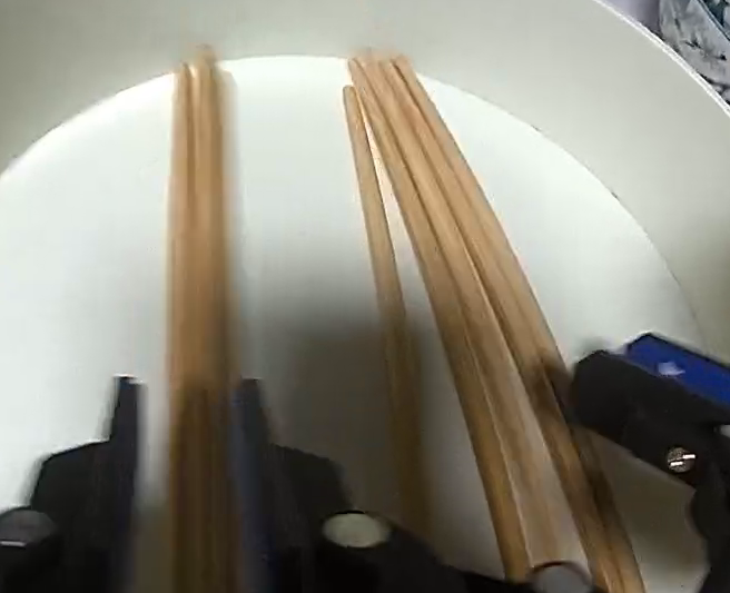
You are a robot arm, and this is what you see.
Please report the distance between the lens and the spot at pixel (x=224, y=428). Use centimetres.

The depth is 16.4 cm.

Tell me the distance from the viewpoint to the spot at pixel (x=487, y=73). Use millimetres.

232 mm or so.

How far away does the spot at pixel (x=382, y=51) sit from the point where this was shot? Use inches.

Around 8.9 in.

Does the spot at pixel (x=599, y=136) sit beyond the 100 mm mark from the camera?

yes

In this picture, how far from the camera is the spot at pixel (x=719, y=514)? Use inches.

Roughly 3.9 in.

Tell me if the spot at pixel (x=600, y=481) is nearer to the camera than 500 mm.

yes

